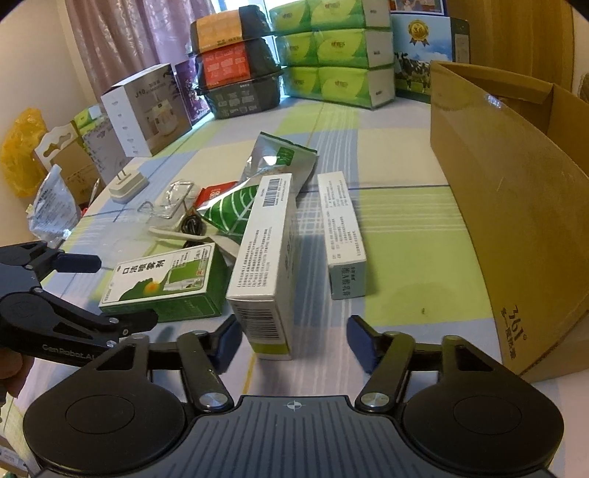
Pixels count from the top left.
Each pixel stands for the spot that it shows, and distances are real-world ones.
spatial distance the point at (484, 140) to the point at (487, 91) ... 19.8 cm.
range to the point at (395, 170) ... 31.6 cm.
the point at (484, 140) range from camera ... 15.9 cm.
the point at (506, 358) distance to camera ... 13.2 cm.
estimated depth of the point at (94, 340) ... 12.7 cm.
